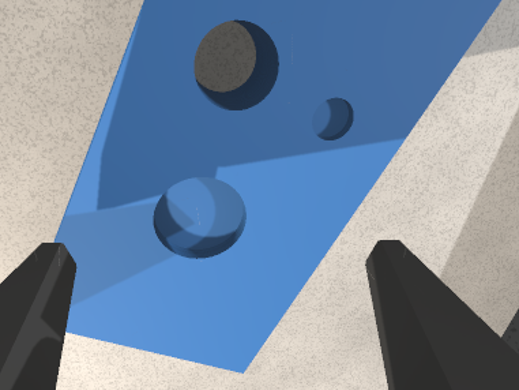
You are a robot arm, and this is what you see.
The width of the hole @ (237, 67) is 2.8 cm.
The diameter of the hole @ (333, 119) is 1.6 cm.
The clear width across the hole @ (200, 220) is 3.6 cm.
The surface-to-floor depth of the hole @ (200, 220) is 0.7 cm.
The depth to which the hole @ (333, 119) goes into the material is 0.4 cm.
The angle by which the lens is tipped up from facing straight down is 29°.
